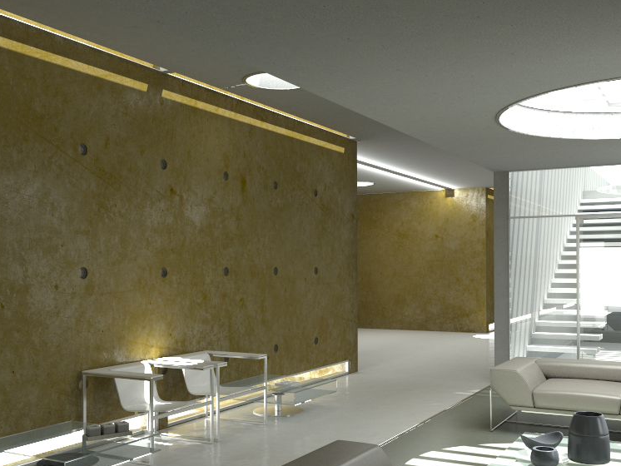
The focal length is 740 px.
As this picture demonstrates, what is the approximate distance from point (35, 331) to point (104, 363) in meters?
0.78

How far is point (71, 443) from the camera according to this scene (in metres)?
4.96

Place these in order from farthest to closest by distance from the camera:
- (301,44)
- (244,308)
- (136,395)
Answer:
1. (244,308)
2. (136,395)
3. (301,44)

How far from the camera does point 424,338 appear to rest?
1545 cm

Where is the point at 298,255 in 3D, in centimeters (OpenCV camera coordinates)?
(-15, 27, 906)

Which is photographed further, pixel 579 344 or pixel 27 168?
pixel 579 344

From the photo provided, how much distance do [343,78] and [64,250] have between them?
261 cm

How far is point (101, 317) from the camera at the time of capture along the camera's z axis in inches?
240

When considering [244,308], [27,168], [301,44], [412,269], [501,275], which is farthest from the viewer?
[412,269]

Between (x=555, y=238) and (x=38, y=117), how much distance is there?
244 inches

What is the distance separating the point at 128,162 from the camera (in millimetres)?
6457

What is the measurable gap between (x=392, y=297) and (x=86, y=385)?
40.5 feet

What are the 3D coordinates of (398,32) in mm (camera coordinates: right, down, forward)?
(454, -1034, 3869)

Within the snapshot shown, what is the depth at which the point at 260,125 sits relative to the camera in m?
8.39

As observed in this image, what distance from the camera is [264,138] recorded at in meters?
8.44

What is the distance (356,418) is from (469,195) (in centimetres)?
1056

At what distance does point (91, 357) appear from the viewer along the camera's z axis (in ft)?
19.6

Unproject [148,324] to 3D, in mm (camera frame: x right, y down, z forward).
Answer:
(-1458, 829, 6615)

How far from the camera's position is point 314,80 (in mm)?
4826

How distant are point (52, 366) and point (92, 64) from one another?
247 cm

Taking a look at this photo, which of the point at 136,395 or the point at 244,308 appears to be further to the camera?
the point at 244,308

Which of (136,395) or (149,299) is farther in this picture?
(149,299)

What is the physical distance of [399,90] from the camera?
5102mm
